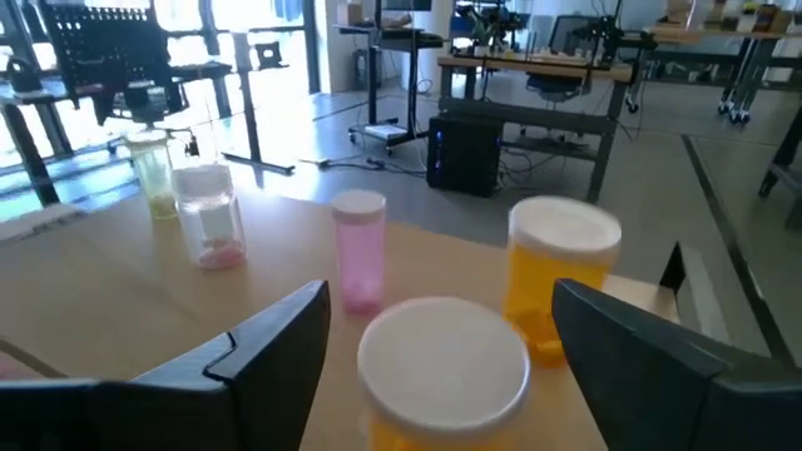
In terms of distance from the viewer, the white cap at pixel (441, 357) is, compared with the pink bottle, closer.
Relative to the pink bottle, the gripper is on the right.
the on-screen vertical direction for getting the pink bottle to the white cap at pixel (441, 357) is down
